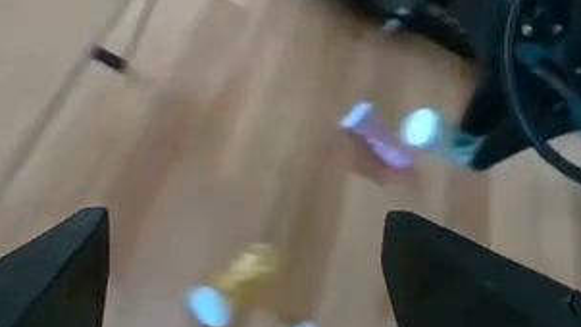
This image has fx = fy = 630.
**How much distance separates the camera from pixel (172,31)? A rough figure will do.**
50cm

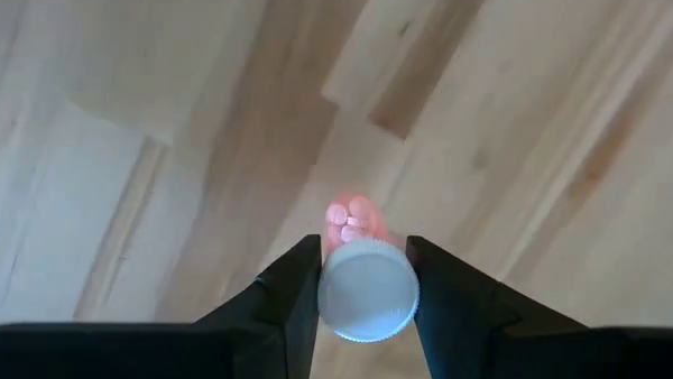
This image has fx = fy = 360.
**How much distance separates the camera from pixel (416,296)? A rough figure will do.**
9cm

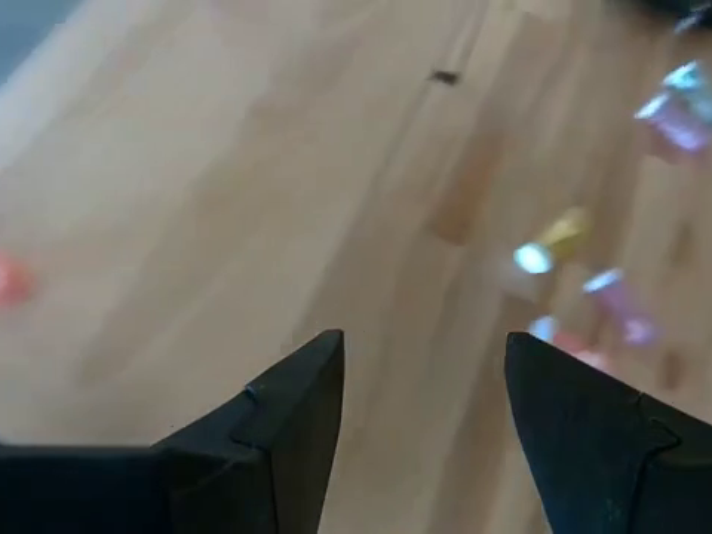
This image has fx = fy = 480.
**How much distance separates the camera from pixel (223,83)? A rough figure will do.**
26cm

